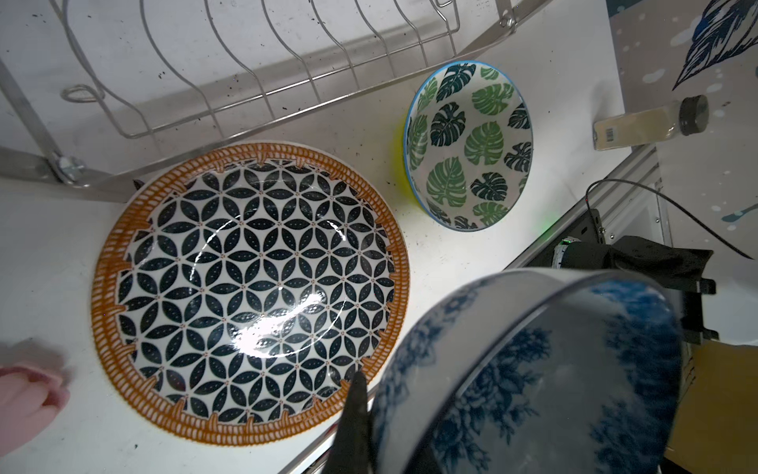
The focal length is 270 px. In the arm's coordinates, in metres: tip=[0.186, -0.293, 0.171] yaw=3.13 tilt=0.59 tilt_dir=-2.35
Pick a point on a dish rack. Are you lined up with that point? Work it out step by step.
Dish rack: pixel (335, 53)
Going straight down, the gripper lands at: (302, 287)
Gap right in the picture ≈ 0.035 m
Gap up in the picture ≈ 0.192 m
Picture right, in the arm's axes = (cos(yaw), sin(yaw)) = (cos(3.13), sin(3.13)) = (-1.000, 0.012)
Picture up, in the arm's axes = (-sin(yaw), cos(yaw)) = (-0.012, -1.000)
Move = gap right × picture right + gap up × picture up = 0.035 × (-1.000, 0.012) + 0.192 × (-0.012, -1.000) = (-0.037, -0.192) m
Goal = tip + move = (0.186, -0.293) + (-0.037, -0.192) = (0.149, -0.485) m
Distance to move = √((-0.037)² + (-0.192)²) = 0.196 m
Lined up (within 0.02 m)? 0.196 ≥ 0.02, so no
